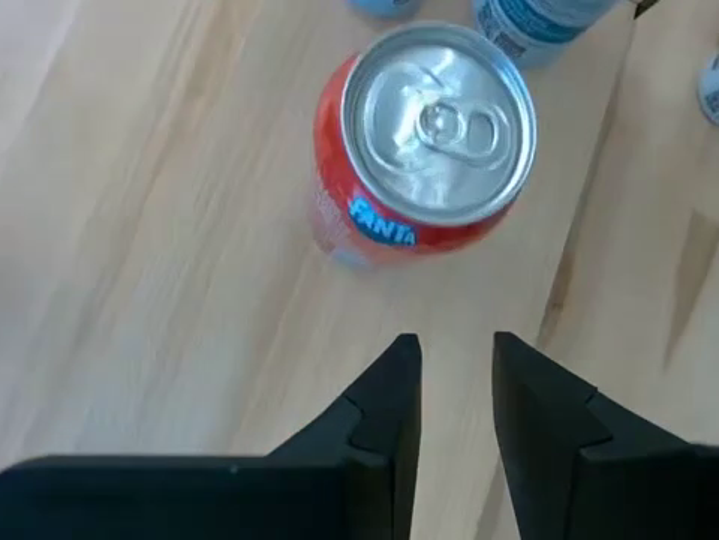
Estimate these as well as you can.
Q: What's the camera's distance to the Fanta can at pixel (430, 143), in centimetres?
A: 12.4 cm
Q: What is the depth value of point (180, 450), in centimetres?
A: 23.1 cm
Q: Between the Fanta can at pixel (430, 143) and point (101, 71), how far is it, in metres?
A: 0.228 m
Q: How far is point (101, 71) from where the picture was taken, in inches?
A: 10.8 in
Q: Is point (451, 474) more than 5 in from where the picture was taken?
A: Yes
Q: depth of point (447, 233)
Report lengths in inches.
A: 5.0 in
